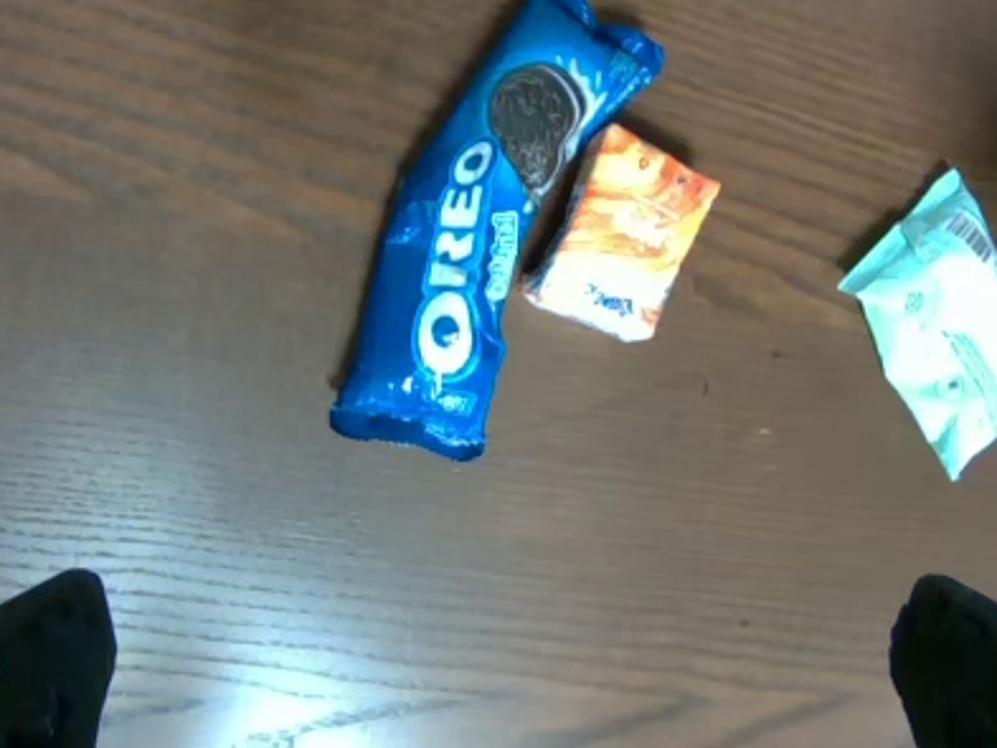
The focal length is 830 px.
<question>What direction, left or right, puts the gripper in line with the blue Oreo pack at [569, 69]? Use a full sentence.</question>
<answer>Compared with the jaws, the blue Oreo pack at [569, 69] is off to the right.</answer>
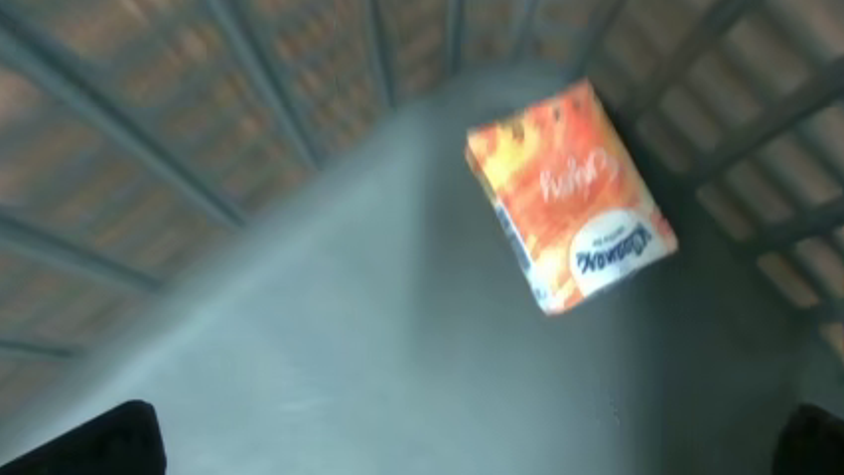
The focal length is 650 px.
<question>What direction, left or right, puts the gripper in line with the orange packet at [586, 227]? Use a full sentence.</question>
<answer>Compared with the jaws, the orange packet at [586, 227] is off to the right.</answer>
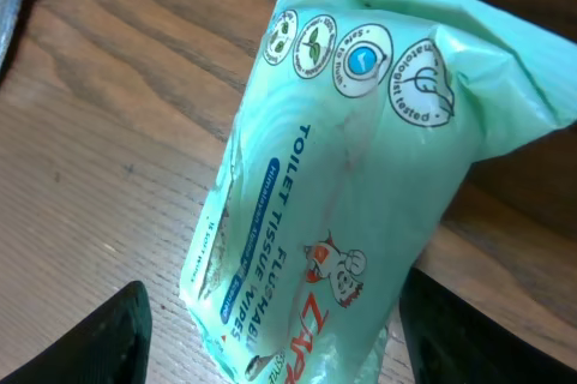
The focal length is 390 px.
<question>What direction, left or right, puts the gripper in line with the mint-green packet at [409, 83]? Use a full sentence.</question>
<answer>Compared with the jaws, the mint-green packet at [409, 83] is off to the right.</answer>
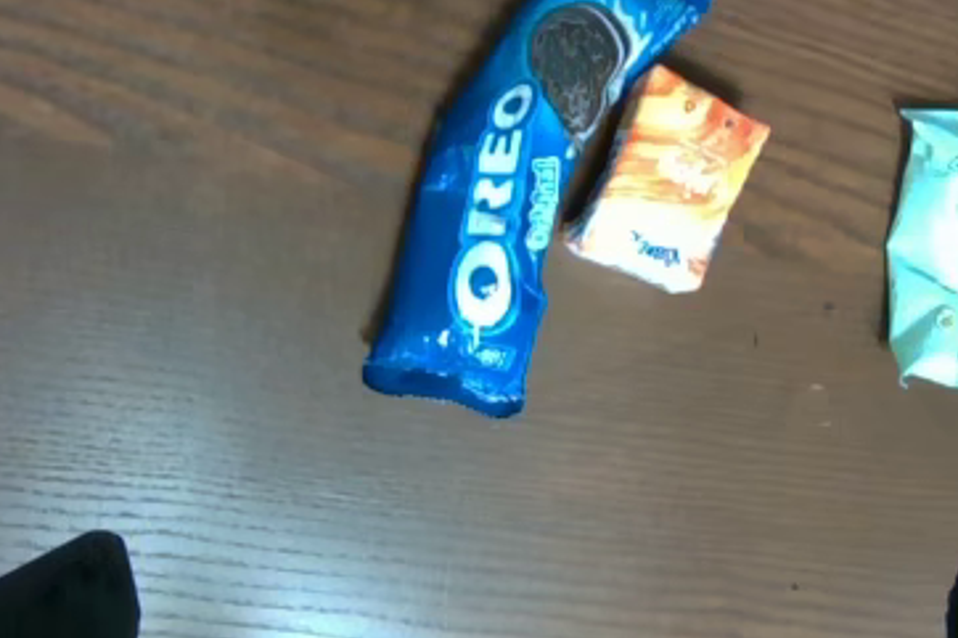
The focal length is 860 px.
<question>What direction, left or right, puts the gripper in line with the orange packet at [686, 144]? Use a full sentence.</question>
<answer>Compared with the jaws, the orange packet at [686, 144] is off to the right.</answer>
